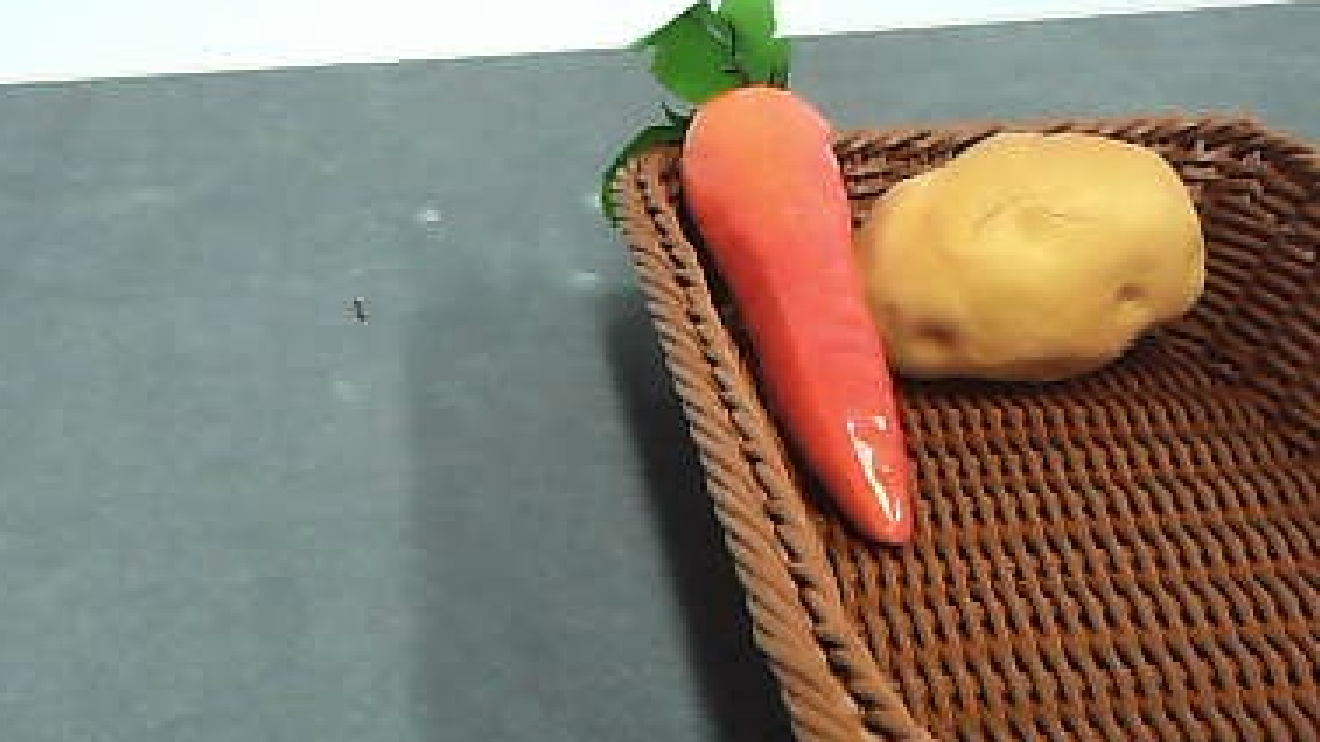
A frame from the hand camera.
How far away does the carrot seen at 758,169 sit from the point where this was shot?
Maybe 40.9 cm.
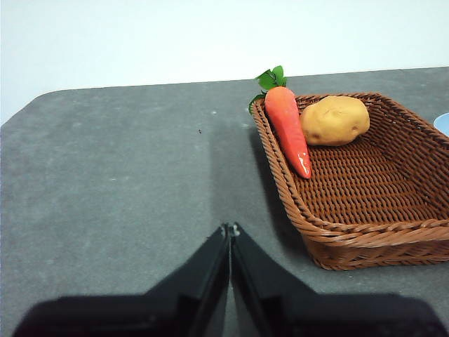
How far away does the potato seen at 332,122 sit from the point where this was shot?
Maybe 39.6 cm.
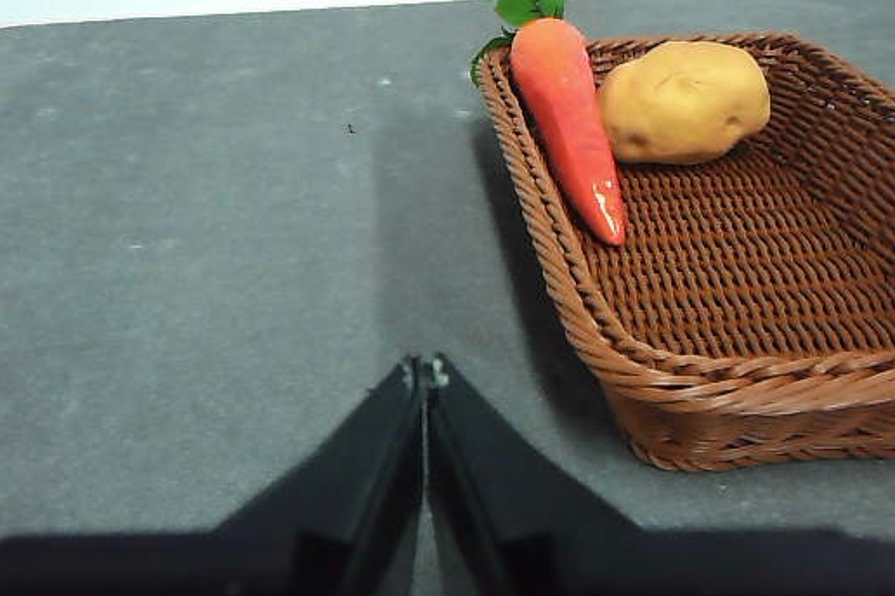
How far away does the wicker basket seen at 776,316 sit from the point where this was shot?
Maybe 32.2 cm.
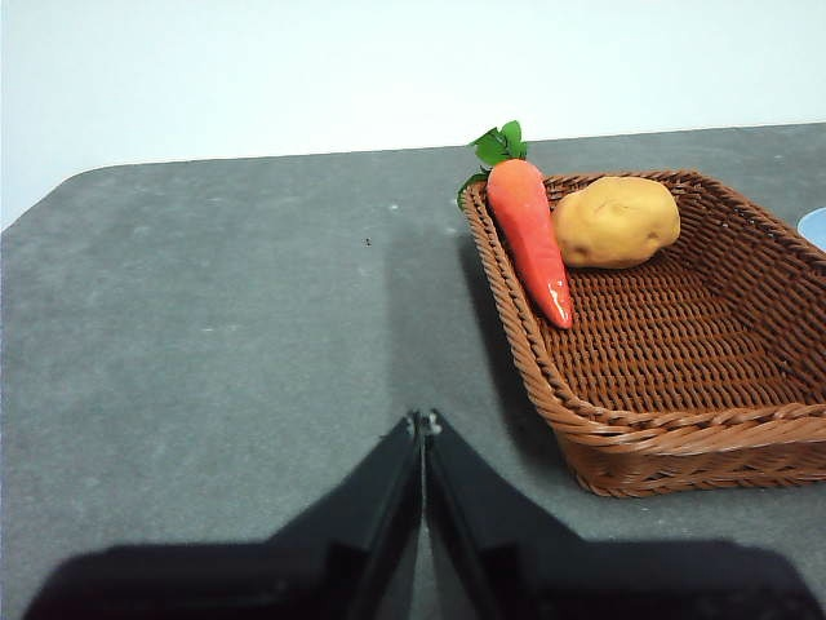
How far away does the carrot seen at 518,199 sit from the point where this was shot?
Maybe 40.3 cm.
